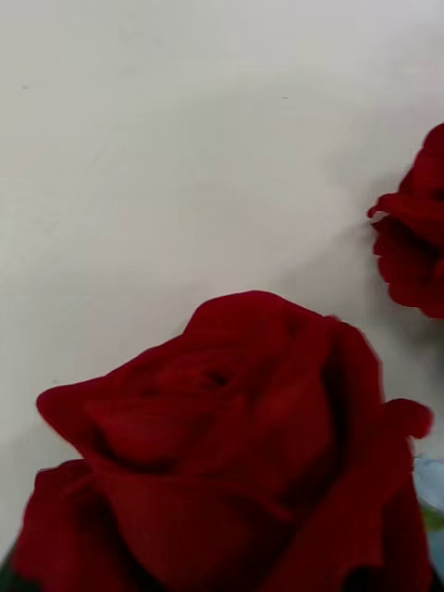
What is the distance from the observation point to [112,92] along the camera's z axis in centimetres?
11.2

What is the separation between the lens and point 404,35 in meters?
0.133

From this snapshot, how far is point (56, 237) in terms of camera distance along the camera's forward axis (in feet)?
0.354

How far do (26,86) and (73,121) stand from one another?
17mm

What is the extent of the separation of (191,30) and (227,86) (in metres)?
0.021

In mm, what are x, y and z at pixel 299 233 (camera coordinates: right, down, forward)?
(27, -21, 123)

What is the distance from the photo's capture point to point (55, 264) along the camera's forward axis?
0.108 meters

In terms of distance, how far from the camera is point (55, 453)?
106 millimetres

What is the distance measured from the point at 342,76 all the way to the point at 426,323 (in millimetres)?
94

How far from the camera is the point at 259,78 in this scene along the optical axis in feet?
0.399

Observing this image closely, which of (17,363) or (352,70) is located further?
(352,70)

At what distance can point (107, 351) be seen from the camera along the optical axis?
0.110 m

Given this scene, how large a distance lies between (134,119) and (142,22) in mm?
32

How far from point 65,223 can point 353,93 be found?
109mm

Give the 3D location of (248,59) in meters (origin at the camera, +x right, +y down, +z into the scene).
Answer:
(0.009, -0.080, 0.121)

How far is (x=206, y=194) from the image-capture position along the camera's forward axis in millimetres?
117

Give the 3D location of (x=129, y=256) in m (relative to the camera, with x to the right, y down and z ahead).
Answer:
(-0.028, -0.012, 0.112)

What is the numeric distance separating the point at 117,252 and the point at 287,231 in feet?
0.182

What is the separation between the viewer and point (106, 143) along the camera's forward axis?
0.366 feet
